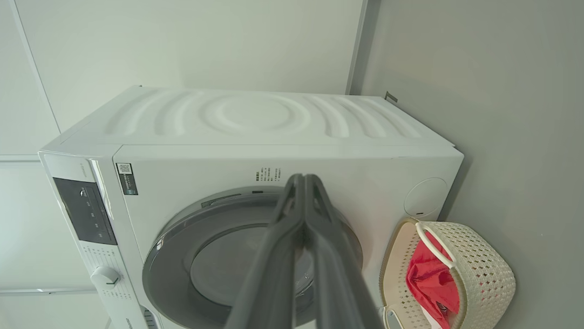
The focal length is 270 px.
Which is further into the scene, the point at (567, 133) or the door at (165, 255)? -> the door at (165, 255)
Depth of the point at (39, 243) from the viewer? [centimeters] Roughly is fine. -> 114 centimeters
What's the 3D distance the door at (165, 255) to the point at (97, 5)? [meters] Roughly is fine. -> 0.85 meters
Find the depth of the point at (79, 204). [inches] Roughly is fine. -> 20 inches
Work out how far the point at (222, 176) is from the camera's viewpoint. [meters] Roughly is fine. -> 0.50 meters
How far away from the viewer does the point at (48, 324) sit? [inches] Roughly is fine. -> 49 inches
